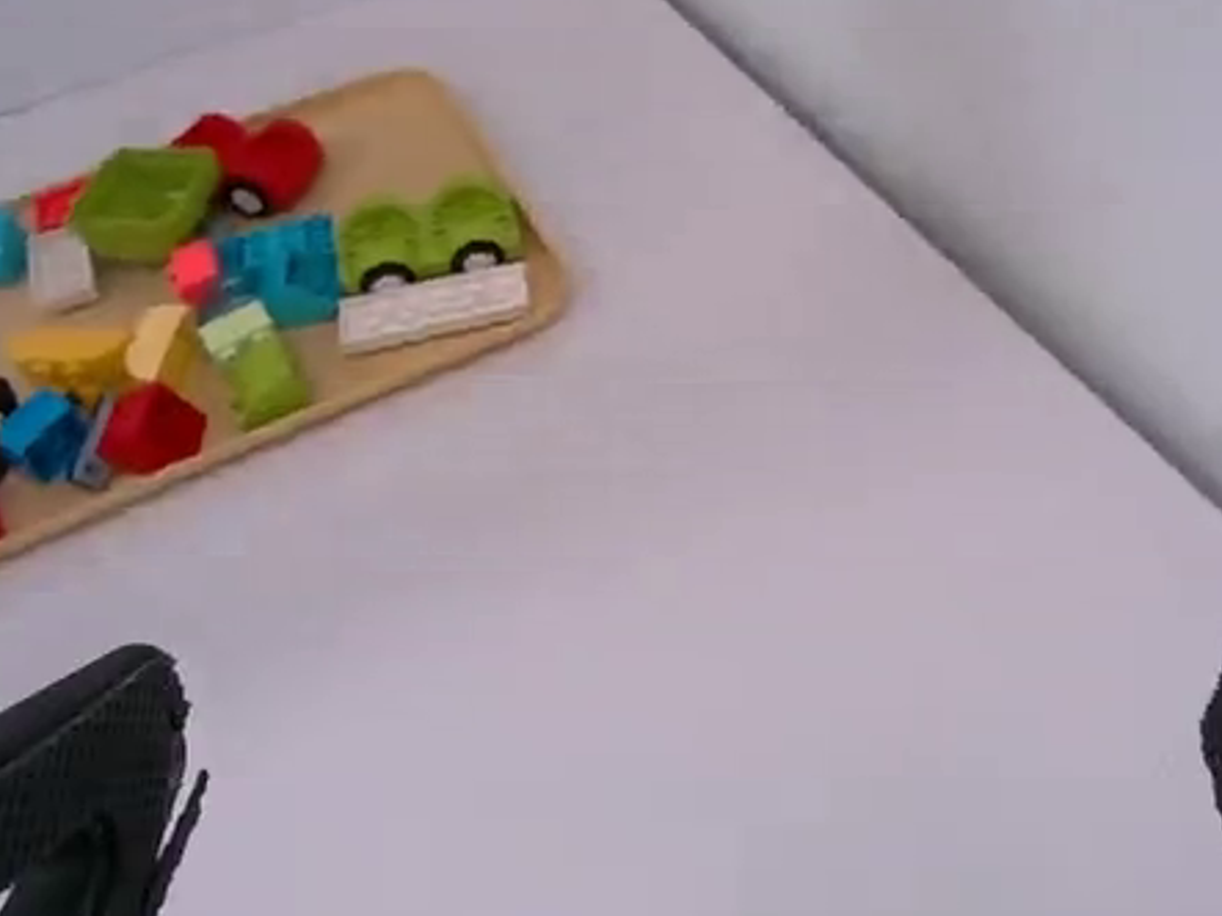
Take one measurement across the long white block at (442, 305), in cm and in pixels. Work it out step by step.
True span ≈ 9.6 cm
Opposite edges: (340, 327), (529, 288)
Apparent span = √((529 - 340)² + (327 - 288)²) = 193 px
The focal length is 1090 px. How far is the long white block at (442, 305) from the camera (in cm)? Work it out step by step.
Distance = focal length × true span / apparent span = 1090 × 9.6 / 193 = 54.2 cm
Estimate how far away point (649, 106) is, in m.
0.690
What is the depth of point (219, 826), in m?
0.393
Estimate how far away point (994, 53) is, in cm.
51.4
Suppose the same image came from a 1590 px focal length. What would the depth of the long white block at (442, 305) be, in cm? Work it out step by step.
Distance = focal length × true span / apparent span = 1590 × 9.6 / 193 = 79.1 cm
